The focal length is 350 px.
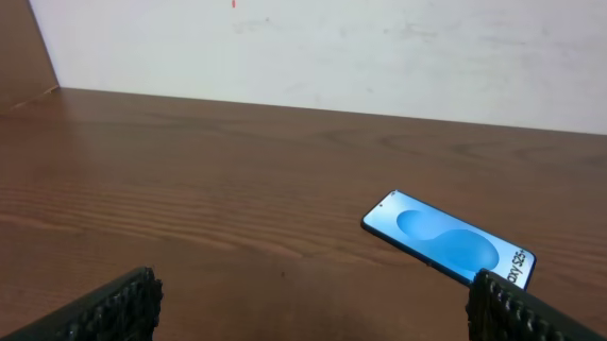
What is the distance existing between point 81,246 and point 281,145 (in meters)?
0.269

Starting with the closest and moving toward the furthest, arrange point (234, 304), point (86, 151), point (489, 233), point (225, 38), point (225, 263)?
1. point (234, 304)
2. point (225, 263)
3. point (489, 233)
4. point (86, 151)
5. point (225, 38)

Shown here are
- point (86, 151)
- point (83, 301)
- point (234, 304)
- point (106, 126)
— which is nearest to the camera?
point (83, 301)

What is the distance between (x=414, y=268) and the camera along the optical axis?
1.025ft

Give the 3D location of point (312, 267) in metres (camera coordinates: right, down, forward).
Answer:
(0.008, 0.087, 0.312)

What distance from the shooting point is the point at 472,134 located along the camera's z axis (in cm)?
54.9

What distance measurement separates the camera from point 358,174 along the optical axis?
0.441m

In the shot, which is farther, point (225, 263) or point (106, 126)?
point (106, 126)

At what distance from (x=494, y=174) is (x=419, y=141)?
4.61 inches

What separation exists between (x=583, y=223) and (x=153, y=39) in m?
0.662

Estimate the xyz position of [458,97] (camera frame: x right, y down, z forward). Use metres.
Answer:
(0.262, -0.124, 0.569)

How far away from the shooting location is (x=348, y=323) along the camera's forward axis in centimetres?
26.5

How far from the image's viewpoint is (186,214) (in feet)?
1.205

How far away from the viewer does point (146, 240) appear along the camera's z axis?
33.3 centimetres

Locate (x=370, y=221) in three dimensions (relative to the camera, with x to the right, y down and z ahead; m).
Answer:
(0.069, 0.053, 0.355)

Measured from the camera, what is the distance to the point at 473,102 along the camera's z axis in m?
0.571

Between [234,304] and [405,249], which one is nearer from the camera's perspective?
[234,304]

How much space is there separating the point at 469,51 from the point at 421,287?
1.327 feet

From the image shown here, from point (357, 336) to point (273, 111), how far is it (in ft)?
1.375

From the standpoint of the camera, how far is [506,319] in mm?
76

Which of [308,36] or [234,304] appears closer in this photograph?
[234,304]

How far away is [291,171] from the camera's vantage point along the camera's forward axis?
1.447ft

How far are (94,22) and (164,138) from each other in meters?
0.259
